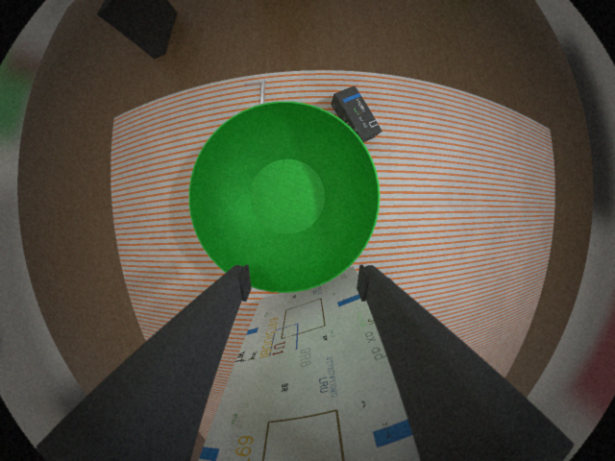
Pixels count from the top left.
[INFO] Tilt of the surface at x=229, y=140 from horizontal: 70 deg
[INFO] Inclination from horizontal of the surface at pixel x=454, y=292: 0 deg
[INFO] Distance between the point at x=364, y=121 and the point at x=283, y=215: 5.4 inches
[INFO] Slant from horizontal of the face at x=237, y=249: 60 deg
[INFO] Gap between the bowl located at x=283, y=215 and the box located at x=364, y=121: 0.9 inches
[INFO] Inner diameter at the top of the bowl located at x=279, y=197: 6.5 inches
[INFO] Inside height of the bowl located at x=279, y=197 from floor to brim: 2.7 inches
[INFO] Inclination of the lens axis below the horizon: 80 deg
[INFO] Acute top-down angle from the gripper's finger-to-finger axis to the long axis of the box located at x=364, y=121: 62 deg
